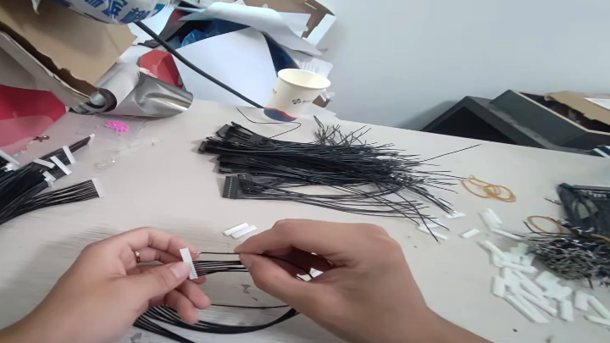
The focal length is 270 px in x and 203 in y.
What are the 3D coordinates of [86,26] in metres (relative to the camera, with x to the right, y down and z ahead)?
(-0.213, -0.208, 0.243)

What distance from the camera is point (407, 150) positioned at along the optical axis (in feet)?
1.605

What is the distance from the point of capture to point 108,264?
12.5 cm

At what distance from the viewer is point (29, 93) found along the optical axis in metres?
0.201

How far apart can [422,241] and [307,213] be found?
12.3 cm

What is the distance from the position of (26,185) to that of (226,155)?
231 millimetres

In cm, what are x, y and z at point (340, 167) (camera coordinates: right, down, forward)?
(4.0, -0.6, 40.7)

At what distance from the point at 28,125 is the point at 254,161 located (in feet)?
0.881

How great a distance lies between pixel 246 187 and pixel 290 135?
0.579ft

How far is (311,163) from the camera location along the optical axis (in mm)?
392

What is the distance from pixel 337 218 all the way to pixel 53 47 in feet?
1.169

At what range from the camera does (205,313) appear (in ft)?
0.602

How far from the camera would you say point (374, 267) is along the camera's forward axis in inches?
6.13

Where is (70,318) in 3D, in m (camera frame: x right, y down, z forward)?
(-0.101, 0.092, 0.089)

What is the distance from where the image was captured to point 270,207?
307mm

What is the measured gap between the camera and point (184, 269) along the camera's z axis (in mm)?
164

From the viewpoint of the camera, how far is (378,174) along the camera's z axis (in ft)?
1.388
